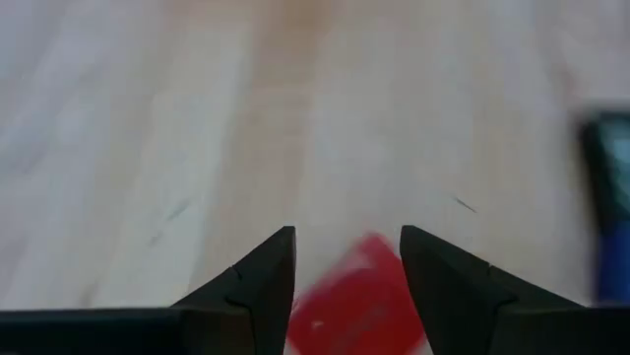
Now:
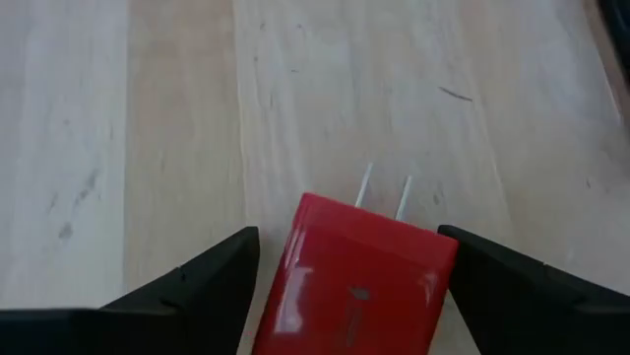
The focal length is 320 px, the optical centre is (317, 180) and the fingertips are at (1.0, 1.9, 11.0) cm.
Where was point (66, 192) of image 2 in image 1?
[164, 208]
